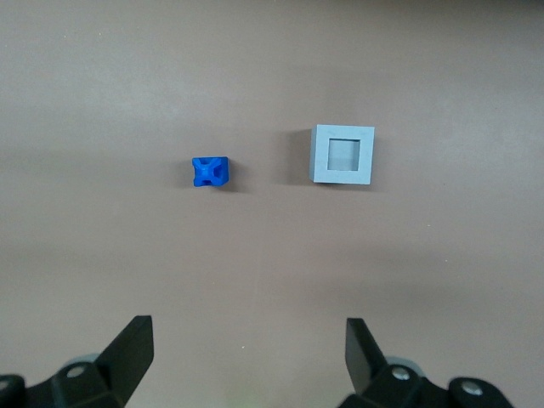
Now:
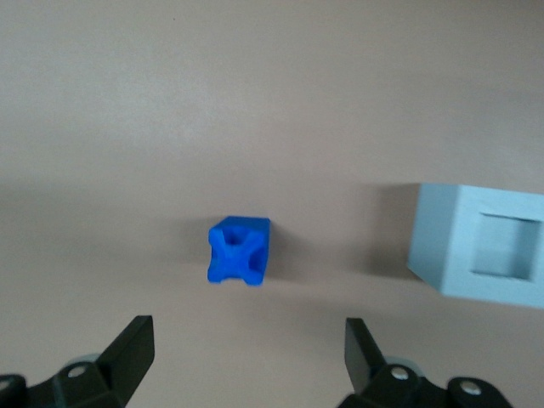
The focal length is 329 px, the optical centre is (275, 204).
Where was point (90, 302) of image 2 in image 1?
[127, 215]
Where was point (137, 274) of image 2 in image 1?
[153, 196]
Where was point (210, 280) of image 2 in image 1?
[195, 185]
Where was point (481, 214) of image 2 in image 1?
[329, 139]
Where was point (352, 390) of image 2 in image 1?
[285, 253]
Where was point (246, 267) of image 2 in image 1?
[212, 175]
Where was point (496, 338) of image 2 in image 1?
[364, 215]
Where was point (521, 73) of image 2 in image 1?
[361, 61]
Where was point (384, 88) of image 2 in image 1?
[285, 76]
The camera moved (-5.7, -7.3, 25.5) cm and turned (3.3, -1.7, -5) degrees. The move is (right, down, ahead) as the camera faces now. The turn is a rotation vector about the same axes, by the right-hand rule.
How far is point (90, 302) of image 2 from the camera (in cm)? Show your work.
Match in image 1: (127, 215)
Lens distortion: small
With the camera's turn undone = (127, 215) rotated by (-3.3, 1.7, 5) degrees = (137, 221)
Disparity in y = 221 − 302 = -81 px
Pixels from centre = 221 − 204 = 17 px
Depth = (focal length × move down − pixels from centre × move ahead) / disparity = (329 × (-7.3) − 17 × 25.5) / (-81) = (-2401.7 − 433.5) / (-81) = -2835.2 / (-81) = 35.0 cm
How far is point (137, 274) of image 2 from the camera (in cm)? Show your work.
Match in image 1: (153, 196)
Lens distortion: small
With the camera's turn undone = (153, 196) rotated by (-3.3, 1.7, 5) degrees = (164, 205)
Disparity in y = 205 − 274 = -69 px
Pixels from centre = 205 − 204 = 1 px
Depth = (focal length × move down − pixels from centre × move ahead) / disparity = (329 × (-7.3) − 1 × 25.5) / (-69) = (-2401.7 − 25.5) / (-69) = -2427.2 / (-69) = 35.2 cm
